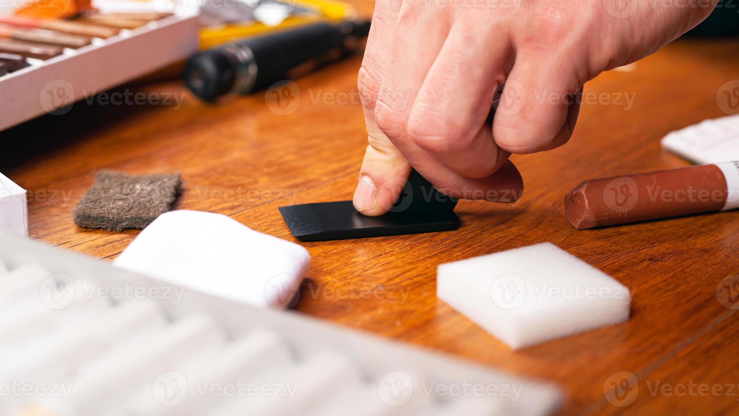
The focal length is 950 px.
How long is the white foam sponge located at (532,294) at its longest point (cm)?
6.0
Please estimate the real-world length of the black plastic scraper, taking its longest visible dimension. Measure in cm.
6.4
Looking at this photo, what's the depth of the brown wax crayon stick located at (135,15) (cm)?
50.0
